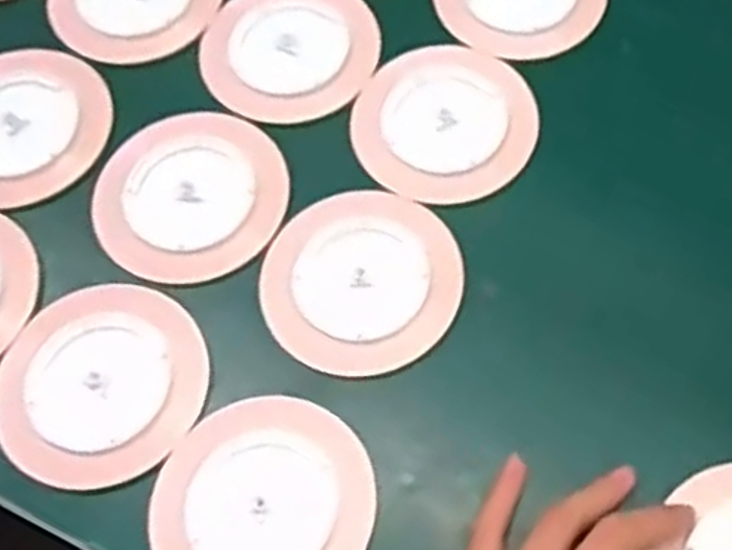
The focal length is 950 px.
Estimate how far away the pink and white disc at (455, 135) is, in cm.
52.7
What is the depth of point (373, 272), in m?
0.48
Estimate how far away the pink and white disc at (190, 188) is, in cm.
50.9
